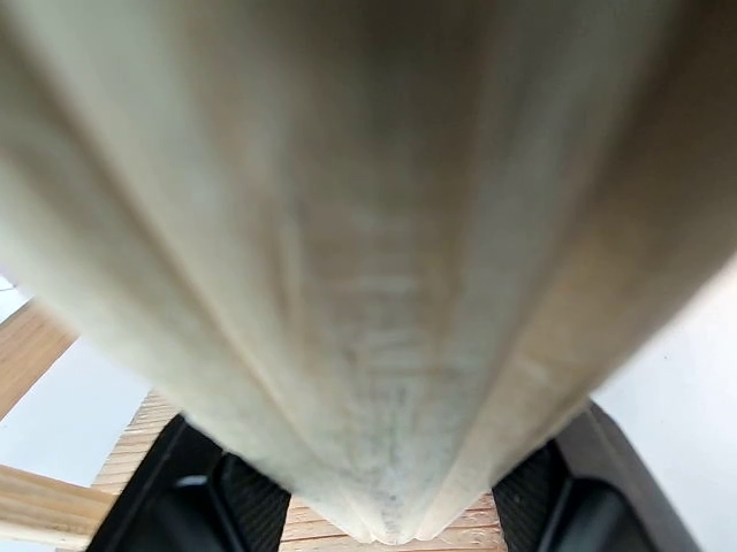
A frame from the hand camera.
Estimate how far from the lens pixel (x=577, y=257) is. I need it in inches. Just the number.
=> 1.7
I want to know how far pixel (x=373, y=235) is from the camera. I need it in inches. Just the number.
=> 1.6
distance from camera to pixel (x=253, y=296) (inches)? Just the number.
=> 1.9
closer one? pixel (x=250, y=428) / pixel (x=562, y=152)
=> pixel (x=562, y=152)
